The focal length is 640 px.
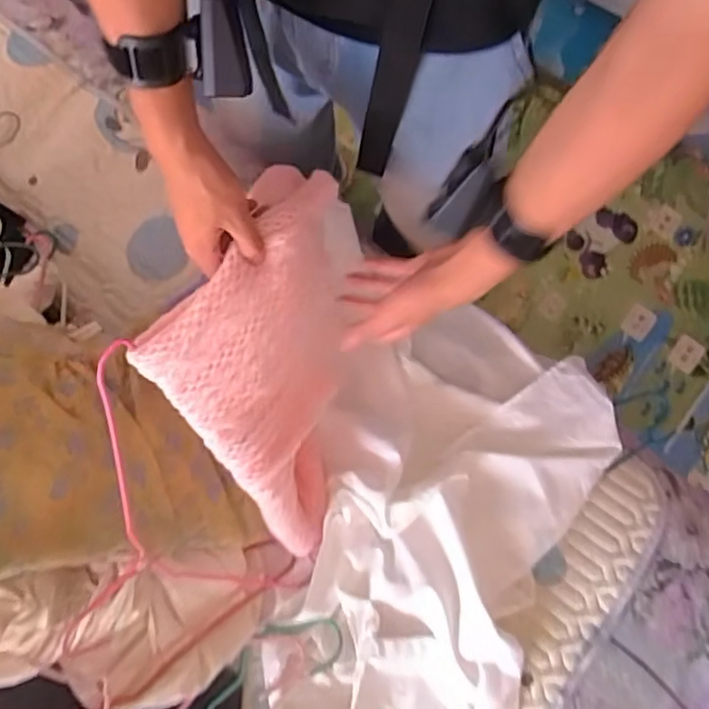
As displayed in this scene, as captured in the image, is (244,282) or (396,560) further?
(396,560)

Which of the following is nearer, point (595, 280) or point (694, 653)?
point (694, 653)

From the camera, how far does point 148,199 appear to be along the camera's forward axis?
869 mm

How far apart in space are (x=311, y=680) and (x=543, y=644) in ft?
0.838

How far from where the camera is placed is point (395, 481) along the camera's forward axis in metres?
0.723

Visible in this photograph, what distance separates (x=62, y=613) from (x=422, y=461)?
14.80 inches

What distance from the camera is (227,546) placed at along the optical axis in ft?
2.341

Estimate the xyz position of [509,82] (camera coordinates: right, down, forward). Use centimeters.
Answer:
(13.0, -22.7, 50.5)

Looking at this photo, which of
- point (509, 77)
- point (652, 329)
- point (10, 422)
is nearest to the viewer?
point (509, 77)

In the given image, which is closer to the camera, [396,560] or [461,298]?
[461,298]

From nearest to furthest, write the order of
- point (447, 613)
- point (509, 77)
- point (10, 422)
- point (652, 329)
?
point (509, 77), point (10, 422), point (447, 613), point (652, 329)

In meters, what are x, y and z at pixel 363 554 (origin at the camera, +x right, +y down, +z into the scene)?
(0.011, 0.218, 0.754)

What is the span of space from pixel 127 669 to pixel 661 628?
55.7 cm

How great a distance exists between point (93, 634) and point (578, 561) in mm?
502

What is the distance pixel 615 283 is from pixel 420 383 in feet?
2.182

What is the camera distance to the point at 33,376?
647 mm

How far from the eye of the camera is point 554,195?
41.5 cm

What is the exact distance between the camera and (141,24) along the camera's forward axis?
1.321 feet

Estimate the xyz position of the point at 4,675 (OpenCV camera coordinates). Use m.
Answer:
(-0.293, 0.265, 0.592)

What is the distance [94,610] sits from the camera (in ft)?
2.042

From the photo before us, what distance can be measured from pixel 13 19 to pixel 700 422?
1335 millimetres

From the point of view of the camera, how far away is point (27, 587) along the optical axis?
58.9 cm

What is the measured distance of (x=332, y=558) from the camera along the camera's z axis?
74.9cm
